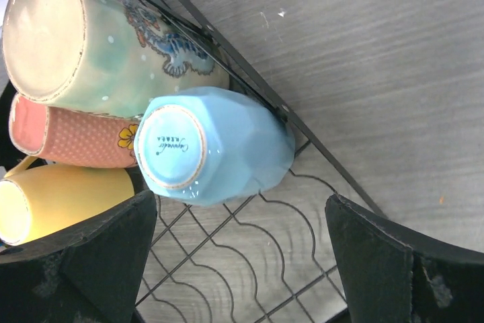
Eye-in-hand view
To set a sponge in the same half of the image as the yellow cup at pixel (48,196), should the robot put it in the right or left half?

left

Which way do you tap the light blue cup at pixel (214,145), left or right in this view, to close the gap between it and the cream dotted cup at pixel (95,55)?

left

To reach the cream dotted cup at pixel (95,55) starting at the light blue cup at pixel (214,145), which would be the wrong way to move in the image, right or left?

right

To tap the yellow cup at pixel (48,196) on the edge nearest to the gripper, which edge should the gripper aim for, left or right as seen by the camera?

right

